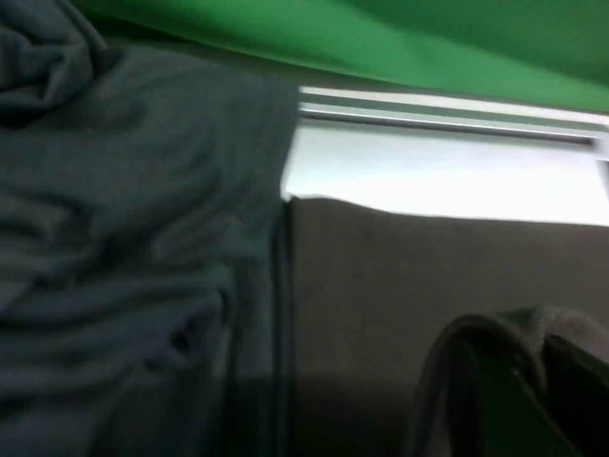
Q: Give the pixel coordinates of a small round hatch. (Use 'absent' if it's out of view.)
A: absent
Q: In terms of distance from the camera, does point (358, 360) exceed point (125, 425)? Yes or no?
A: yes
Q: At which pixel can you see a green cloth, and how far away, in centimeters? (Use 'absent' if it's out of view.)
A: (455, 44), 26.1 centimeters
